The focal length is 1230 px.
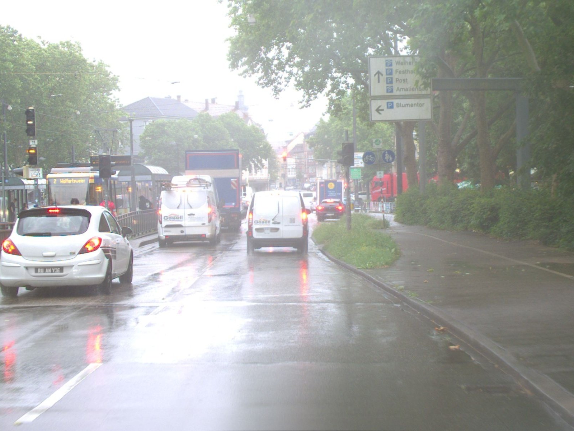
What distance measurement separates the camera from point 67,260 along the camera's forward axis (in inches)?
731

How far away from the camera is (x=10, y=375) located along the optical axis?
60.7ft

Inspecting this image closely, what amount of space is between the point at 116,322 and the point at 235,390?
30.0 ft

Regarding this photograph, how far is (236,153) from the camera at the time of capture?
5760 centimetres

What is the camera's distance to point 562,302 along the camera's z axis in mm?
15880

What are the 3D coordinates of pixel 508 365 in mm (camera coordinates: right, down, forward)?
(2002, 1346, 11074)

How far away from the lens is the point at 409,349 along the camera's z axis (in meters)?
36.1

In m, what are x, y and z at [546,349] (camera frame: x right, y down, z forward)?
(2.49, 1.28, 11.80)

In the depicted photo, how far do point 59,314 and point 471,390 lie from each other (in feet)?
32.6

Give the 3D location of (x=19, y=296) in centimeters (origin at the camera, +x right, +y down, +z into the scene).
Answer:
(-407, 121, 1875)

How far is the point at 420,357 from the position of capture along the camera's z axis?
118 ft

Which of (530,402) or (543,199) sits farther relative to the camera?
(543,199)

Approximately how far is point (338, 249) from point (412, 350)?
3899 mm

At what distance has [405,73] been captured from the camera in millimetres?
35825

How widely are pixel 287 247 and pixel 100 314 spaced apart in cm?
1644

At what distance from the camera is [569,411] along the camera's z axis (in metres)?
8.48

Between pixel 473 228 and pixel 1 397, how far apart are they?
27.5m

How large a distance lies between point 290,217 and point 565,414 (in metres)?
25.8

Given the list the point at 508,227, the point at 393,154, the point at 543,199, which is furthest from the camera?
the point at 393,154

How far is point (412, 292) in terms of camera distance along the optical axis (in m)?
18.5

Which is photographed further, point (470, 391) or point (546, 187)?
point (546, 187)

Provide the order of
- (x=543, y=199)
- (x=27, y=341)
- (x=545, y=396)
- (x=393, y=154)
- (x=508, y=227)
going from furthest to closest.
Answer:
(x=393, y=154)
(x=508, y=227)
(x=543, y=199)
(x=27, y=341)
(x=545, y=396)

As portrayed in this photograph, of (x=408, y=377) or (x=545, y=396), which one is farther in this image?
(x=408, y=377)
